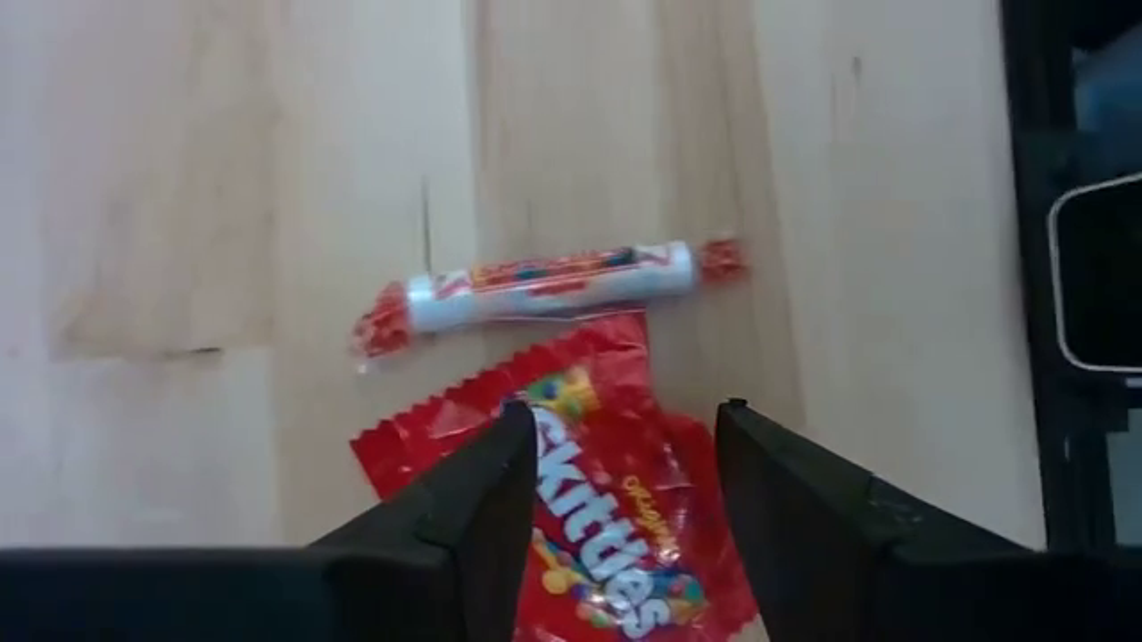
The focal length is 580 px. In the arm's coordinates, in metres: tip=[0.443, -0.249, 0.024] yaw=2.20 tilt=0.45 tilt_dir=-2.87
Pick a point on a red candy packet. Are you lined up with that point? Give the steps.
Red candy packet: pixel (632, 576)
Where the gripper would land: (612, 420)
Offset right in the image: about 0.005 m
Offset up in the image: about -0.035 m
Image right, in the arm's axes = (cos(yaw), sin(yaw)) = (cos(2.20), sin(2.20)) = (-0.589, 0.808)
Image up, in the arm's axes = (-sin(yaw), cos(yaw)) = (-0.808, -0.589)
Move = offset right * image right + offset up * image up = 0.005 * (-0.589, 0.808) + (-0.035) * (-0.808, -0.589) = (0.025, 0.025) m
New position = tip + move = (0.443, -0.249) + (0.025, 0.025) = (0.468, -0.224) m
Length of the move = sqrt(0.025^2 + 0.025^2) = 0.035 m
Lined up (within 0.02 m)? 0.035 >= 0.02, so no
